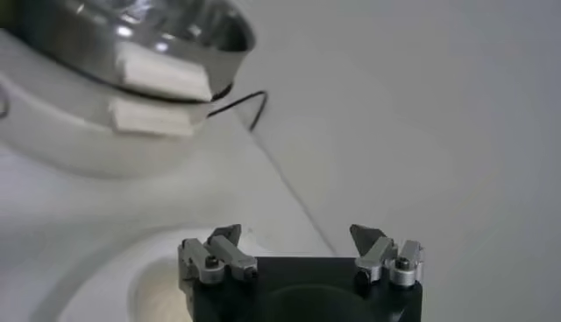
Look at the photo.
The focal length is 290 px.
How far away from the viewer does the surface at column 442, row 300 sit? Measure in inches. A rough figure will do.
approx. 16 in
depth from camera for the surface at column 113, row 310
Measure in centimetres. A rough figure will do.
approx. 28 cm
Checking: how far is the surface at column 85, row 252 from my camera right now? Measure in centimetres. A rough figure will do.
approx. 30 cm
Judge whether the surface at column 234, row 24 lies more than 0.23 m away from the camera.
yes
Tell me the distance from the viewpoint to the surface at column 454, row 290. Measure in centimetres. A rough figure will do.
approx. 40 cm
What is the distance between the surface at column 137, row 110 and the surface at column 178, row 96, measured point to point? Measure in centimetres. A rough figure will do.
approx. 5 cm
